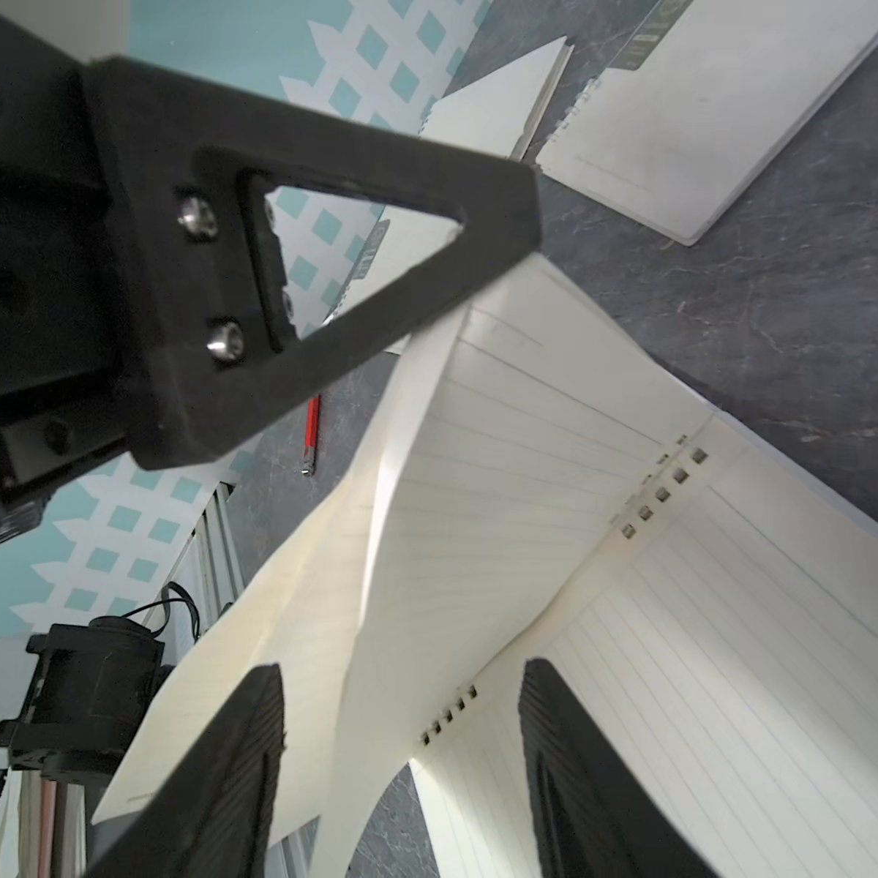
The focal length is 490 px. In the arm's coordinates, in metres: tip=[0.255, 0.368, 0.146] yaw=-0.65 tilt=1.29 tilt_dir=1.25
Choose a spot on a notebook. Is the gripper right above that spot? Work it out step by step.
Notebook: pixel (843, 723)
Where the gripper would land: (701, 773)
Error right in the picture ≈ 0.044 m
Error up in the picture ≈ 0.008 m
Picture right, in the arm's axes = (cos(yaw), sin(yaw)) = (cos(-0.65), sin(-0.65)) = (0.796, -0.605)
Picture up, in the arm's axes = (-sin(yaw), cos(yaw)) = (0.605, 0.796)
Move = error right × picture right + error up × picture up = 0.044 × (0.796, -0.605) + 0.008 × (0.605, 0.796) = (0.040, -0.020) m
Target = tip + move = (0.255, 0.368) + (0.040, -0.020) = (0.295, 0.348) m
Distance to move = √(0.040² + (-0.020)²) = 0.045 m
Lined up (within 0.02 m)? 0.045 ≥ 0.02, so no
